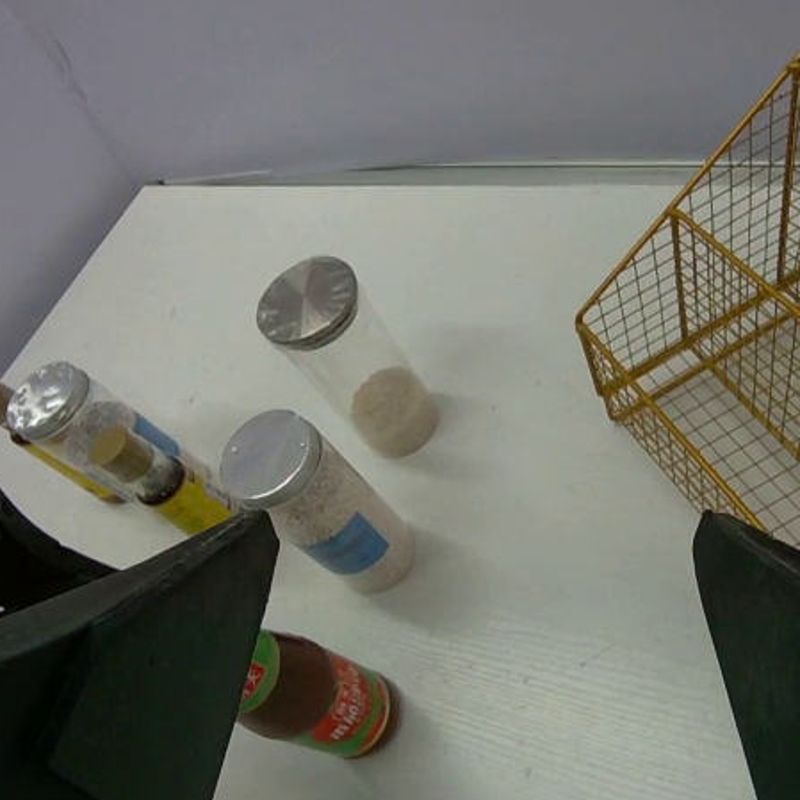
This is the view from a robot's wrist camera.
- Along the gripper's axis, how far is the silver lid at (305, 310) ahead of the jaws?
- Roughly 25.0 centimetres.
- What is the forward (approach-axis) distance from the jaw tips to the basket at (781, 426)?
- 20.6 centimetres more.
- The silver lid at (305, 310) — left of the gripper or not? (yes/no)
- Yes.
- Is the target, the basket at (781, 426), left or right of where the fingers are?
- Right.
